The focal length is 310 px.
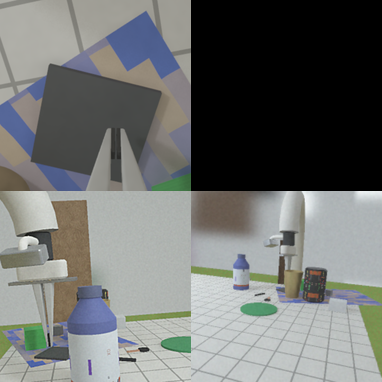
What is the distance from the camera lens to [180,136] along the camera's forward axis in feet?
0.617

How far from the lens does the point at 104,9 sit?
163 mm

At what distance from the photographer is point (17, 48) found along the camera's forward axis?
0.574ft

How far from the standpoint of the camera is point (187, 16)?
0.161 metres

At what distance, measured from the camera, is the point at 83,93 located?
177 millimetres

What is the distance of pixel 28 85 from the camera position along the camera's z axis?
18.3 centimetres

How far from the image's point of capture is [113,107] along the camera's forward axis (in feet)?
0.587
